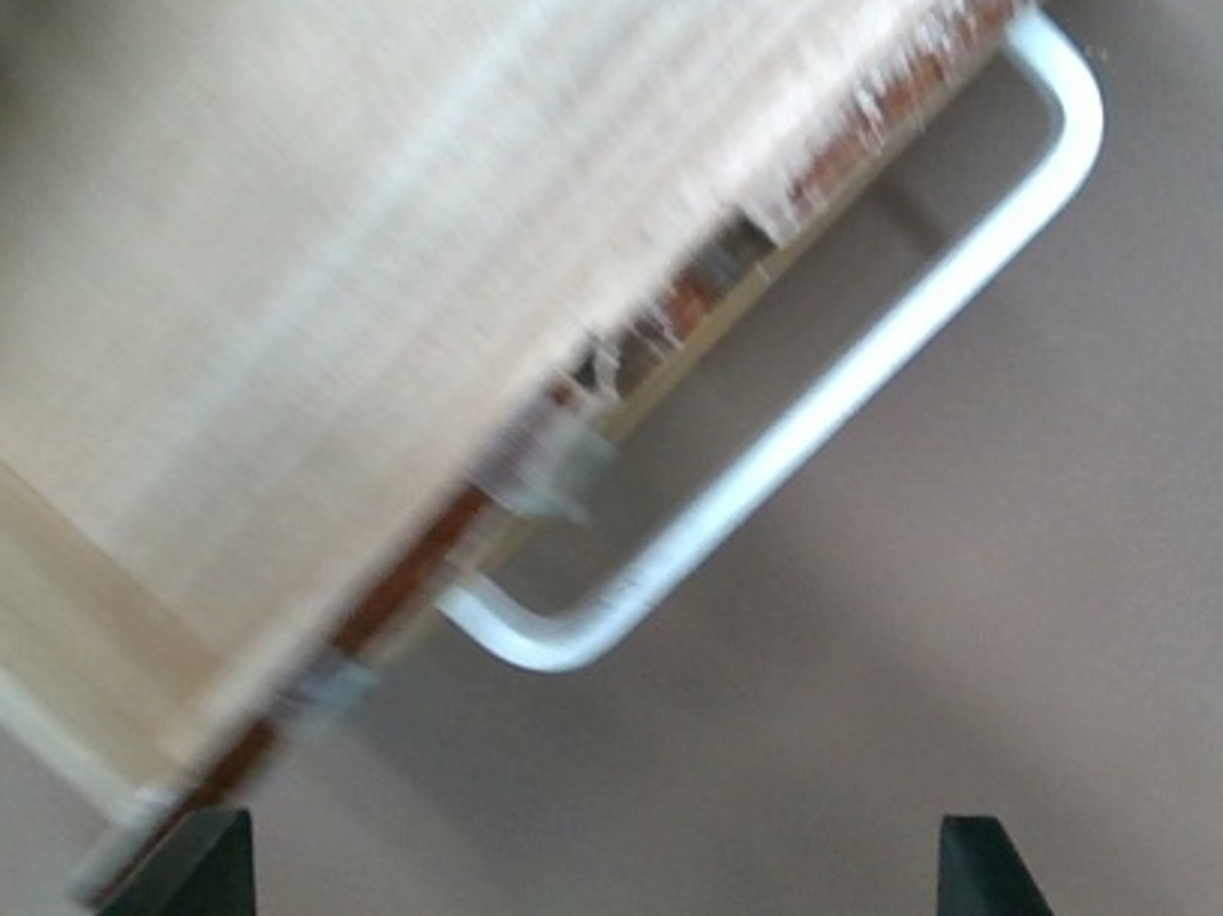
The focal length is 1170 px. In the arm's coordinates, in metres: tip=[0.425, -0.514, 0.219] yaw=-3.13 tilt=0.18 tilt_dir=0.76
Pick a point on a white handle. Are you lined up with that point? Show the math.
White handle: at (563, 641)
Where the gripper would land: (733, 448)
Gap right in the image ≈ -0.025 m
Gap up in the image ≈ -0.007 m
Image right, in the arm's axes = (cos(yaw), sin(yaw)) = (cos(-3.13), sin(-3.13)) = (-1.000, -0.012)
Image up, in the arm's axes = (-sin(yaw), cos(yaw)) = (0.012, -1.000)
Move = gap right × image right + gap up × image up = -0.025 × (-1.000, -0.012) + (-0.007) × (0.012, -1.000) = (0.025, 0.007) m
Target = tip + move = (0.425, -0.514) + (0.025, 0.007) = (0.450, -0.507) m
Length of the move = √(0.025² + 0.007²) = 0.026 m
Lined up (within 0.02 m)? 0.026 ≥ 0.02, so no
